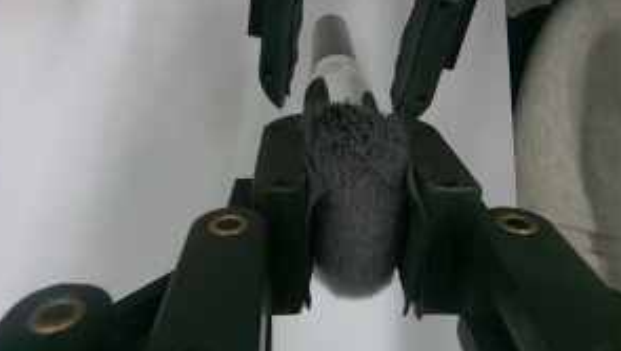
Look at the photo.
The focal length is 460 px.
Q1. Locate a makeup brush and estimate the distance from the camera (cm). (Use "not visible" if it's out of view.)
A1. [352, 196], 9 cm

